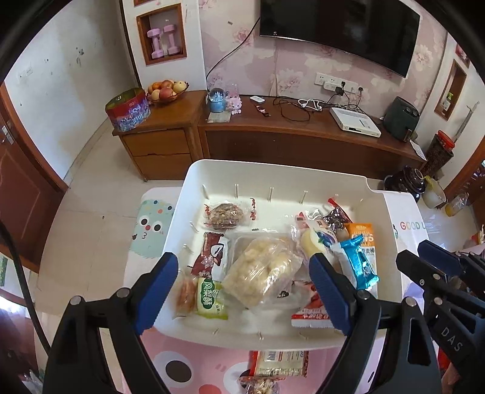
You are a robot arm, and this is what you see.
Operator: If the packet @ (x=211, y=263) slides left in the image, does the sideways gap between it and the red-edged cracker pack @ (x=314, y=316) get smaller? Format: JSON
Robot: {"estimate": "no"}
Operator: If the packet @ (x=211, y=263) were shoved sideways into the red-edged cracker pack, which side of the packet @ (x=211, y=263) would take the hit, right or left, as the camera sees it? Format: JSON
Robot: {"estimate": "right"}
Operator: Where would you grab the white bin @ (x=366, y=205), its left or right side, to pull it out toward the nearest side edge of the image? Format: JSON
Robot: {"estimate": "right"}
